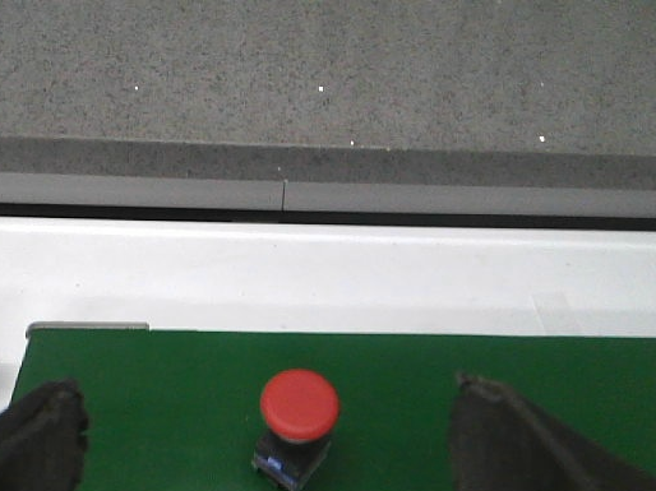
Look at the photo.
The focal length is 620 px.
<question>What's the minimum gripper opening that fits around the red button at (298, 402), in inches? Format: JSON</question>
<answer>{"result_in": 1.5}</answer>
